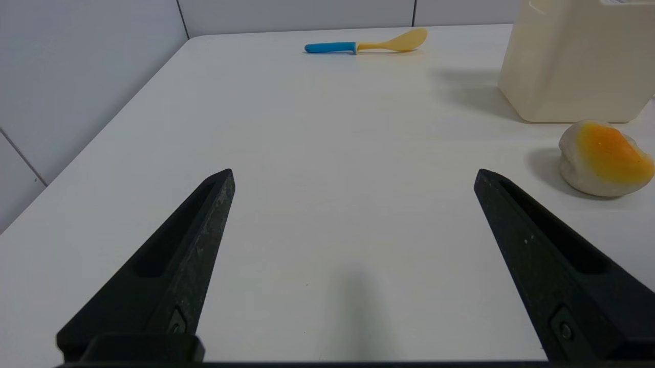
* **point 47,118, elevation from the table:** 34 mm.
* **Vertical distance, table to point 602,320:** 110 mm.
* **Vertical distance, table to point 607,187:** 16 mm.
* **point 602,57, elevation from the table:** 64 mm.
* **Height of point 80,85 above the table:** 40 mm.
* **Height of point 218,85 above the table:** 0 mm.
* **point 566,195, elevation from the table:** 0 mm.
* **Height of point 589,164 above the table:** 28 mm.
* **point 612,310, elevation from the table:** 112 mm.
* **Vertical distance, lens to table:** 176 mm.
